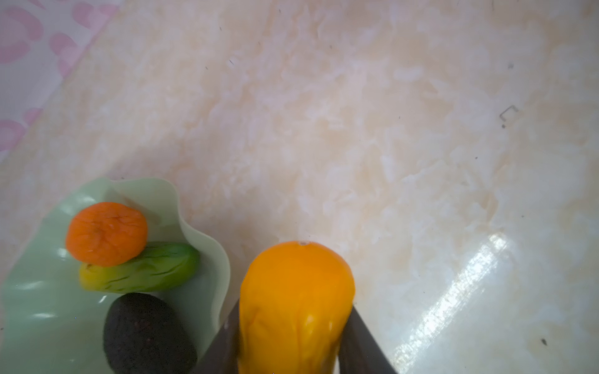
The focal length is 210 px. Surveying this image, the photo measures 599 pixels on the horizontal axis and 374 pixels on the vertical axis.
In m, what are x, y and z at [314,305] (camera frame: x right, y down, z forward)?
(0.008, 0.038, 0.070)

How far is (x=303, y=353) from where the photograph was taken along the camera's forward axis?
67 millimetres

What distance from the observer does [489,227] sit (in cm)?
16.7

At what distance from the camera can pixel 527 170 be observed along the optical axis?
16.7 cm

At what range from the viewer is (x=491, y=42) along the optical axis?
0.609ft

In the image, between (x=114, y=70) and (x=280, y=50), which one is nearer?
(x=280, y=50)

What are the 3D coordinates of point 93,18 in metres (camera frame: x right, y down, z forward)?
(-0.301, -0.239, 0.317)

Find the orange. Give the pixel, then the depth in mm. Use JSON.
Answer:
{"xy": [106, 232], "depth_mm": 158}

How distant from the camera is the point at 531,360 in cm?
15.1

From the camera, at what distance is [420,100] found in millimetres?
192

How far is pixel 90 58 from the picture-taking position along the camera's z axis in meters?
0.30

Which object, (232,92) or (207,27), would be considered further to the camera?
(207,27)

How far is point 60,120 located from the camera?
0.978 feet

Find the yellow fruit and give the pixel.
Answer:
[297, 292]

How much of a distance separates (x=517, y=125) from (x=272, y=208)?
220mm

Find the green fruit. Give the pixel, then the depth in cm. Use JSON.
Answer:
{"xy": [142, 268], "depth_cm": 17.7}

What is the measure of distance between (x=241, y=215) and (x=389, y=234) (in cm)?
14.2

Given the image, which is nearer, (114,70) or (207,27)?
(207,27)

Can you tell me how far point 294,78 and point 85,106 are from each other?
0.30 metres

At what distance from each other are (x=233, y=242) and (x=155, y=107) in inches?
7.43

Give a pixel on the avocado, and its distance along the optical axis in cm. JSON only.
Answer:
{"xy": [147, 334], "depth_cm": 17.3}
